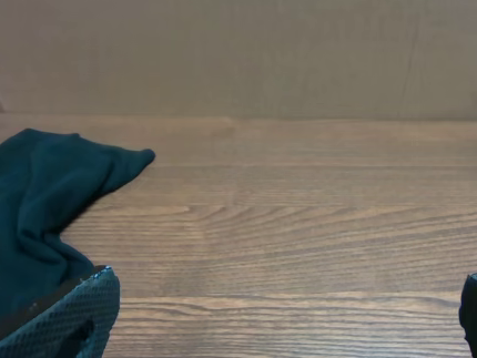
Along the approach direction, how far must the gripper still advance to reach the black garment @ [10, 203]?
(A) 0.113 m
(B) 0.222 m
B
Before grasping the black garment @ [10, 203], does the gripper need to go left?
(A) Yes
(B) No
A
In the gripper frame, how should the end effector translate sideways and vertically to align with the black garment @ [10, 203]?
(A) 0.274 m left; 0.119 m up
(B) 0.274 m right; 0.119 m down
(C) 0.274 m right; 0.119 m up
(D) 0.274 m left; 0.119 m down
D
